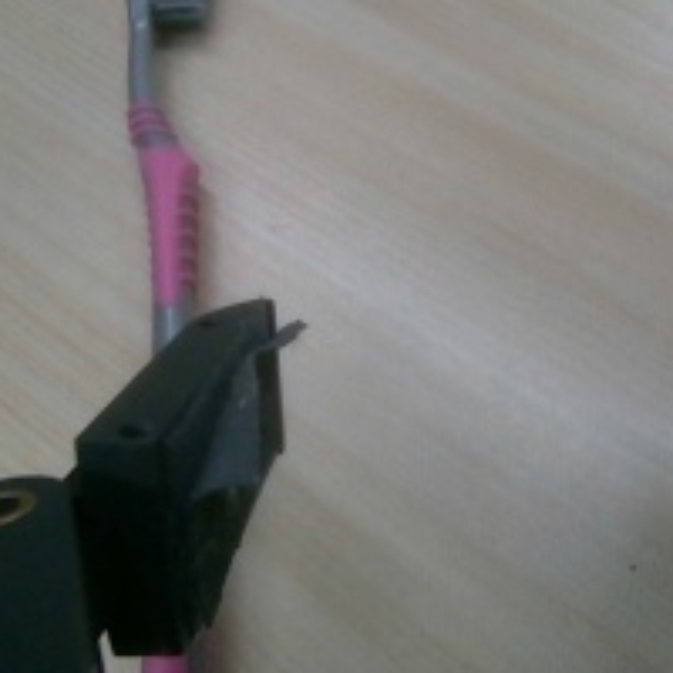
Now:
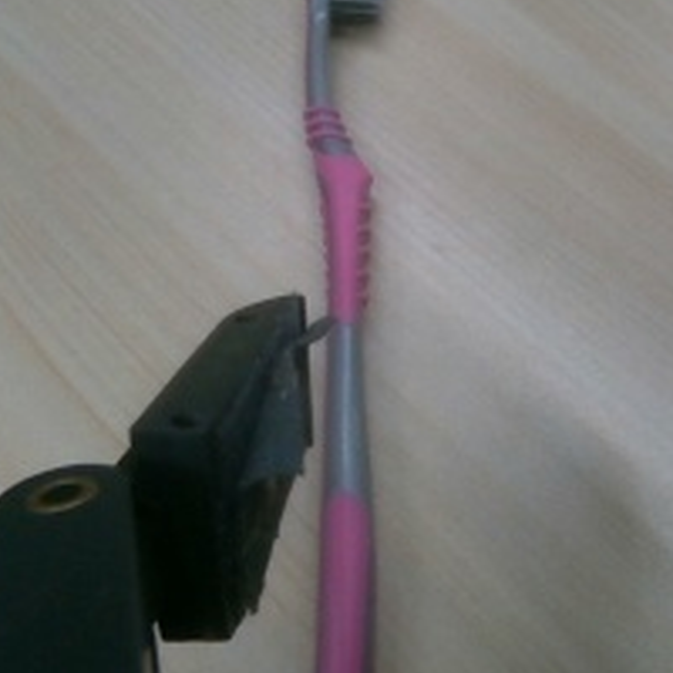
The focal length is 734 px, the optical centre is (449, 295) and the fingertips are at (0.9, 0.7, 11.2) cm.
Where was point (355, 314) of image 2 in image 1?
[180, 295]
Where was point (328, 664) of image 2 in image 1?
out of view
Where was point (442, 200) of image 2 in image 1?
[274, 181]
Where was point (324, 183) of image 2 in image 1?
[146, 176]
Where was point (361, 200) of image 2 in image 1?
[185, 187]
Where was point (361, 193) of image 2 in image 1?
[186, 181]
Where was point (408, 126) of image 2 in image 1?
[239, 118]
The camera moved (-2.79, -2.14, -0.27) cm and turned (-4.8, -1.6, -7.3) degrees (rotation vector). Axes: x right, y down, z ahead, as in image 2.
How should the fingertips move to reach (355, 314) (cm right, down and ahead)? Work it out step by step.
Same point in image 1: (180, 295)
Lens distortion: small
Without the rotation = (180, 295) rotated by (4.8, 1.6, 7.3) degrees = (208, 201)
Shift in x = 208 − 355 = -147 px
Pixels from centre = 208 − 449 = -241 px
Depth = (focal length × move right − pixels from centre × move ahead) ÷ shift = (734 × (-2.79) − (-241) × (-0.27)) ÷ (-147) = (-2047.86 − 65.07) ÷ (-147) = -2112.93 ÷ (-147) = 14.4 cm
Right of the camera = (x − centre x) × depth ÷ focal length = (355 − 449) × 14.4 ÷ 734 = -1.8 cm
Down from the camera = (y − centre y) × depth ÷ focal length = (314 − 295) × 14.4 ÷ 734 = 0.4 cm
Offset = (right, down, depth) − fingertips = (-1.8, 0.4, 14.4) − (0.9, 0.7, 11.2) = (-2.7, -0.3, 3.2) cm
Would closing now pinch that exact spot? no
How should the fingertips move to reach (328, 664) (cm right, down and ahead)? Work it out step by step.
Same point in image 1: out of view, so can't triangulate
Depth by eye ≈ 12.1 cm
Right of the camera = (x − centre x) × depth ÷ focal length = (328 − 449) × 12.1 ÷ 734 = -2.0 cm
Down from the camera = (y − centre y) × depth ÷ focal length = (664 − 295) × 12.1 ÷ 734 = 6.1 cm
Offset = (right, down, depth) − fingertips = (-2.0, 6.1, 12.1) − (0.9, 0.7, 11.2) = (-2.9, 5.4, 0.9) cm
Would closing now pinch that exact spot? no
